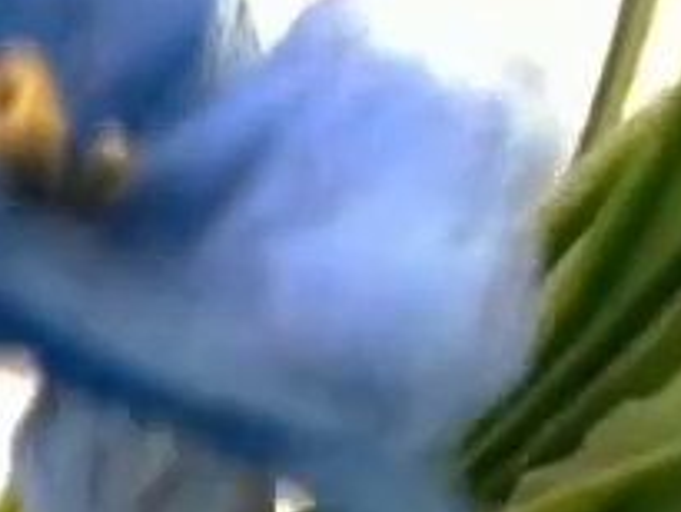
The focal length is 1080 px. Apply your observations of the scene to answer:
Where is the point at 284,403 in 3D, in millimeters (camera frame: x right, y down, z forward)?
(-4, 9, 68)

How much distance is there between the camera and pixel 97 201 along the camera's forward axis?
0.071 m

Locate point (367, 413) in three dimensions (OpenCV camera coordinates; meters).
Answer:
(0.002, 0.010, 0.068)

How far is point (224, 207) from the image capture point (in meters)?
0.070

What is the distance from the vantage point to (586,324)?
3.55 inches

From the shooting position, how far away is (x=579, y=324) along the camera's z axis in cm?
9.0

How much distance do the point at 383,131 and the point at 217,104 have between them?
0.012 m

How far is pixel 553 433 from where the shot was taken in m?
0.092

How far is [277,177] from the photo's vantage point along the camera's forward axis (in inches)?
2.77

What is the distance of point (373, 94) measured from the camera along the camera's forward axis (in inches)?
2.83

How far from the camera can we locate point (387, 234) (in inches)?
2.69

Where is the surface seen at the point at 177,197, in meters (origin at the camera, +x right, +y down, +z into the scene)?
(-0.011, -0.004, 0.071)

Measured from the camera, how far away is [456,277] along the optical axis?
6.8cm
